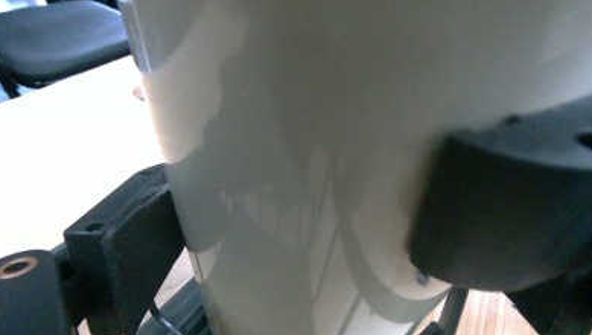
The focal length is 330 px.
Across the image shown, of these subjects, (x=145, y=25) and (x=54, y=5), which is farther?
(x=54, y=5)

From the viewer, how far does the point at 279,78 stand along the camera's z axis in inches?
1.71

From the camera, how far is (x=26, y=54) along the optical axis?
71.0 cm

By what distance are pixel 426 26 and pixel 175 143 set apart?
0.147 feet

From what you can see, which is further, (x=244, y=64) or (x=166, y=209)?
(x=166, y=209)

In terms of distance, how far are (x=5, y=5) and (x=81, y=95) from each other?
61.61 inches

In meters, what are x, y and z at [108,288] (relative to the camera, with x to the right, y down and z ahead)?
(-0.039, 0.025, 0.068)

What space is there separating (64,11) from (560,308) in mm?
1206

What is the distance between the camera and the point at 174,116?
56 mm

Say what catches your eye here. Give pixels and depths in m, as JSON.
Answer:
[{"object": "cup", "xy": [335, 139], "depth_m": 0.047}]

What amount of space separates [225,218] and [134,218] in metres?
0.023

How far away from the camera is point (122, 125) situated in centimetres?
28.8

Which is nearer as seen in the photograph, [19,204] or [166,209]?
[166,209]

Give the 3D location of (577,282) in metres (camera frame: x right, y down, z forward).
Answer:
(0.056, 0.023, 0.065)

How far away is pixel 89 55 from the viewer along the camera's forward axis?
2.445 ft

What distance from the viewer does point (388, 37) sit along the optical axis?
39 millimetres

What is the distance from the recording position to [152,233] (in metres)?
0.077

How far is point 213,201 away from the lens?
0.062 meters
